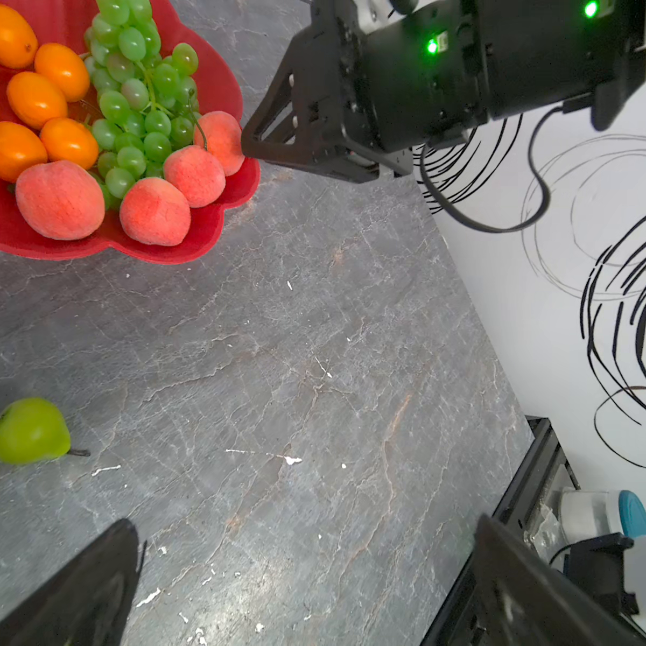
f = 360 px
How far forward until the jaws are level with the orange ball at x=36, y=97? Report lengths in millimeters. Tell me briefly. Approximately 212 mm.
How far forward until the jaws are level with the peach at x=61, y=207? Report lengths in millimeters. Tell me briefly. Approximately 143 mm.
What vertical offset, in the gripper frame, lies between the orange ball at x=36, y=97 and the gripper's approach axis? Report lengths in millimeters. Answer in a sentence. Moving 107 mm up aligns it.
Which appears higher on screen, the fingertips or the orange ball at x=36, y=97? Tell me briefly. In the image, the orange ball at x=36, y=97 appears higher than the fingertips.
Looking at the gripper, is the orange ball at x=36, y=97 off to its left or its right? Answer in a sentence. It's left for the orange ball at x=36, y=97.
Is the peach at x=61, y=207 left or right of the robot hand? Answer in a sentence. Pretty sure it's left.
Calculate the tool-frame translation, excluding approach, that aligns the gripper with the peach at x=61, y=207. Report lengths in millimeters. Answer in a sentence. Go 131 mm left and 54 mm up.
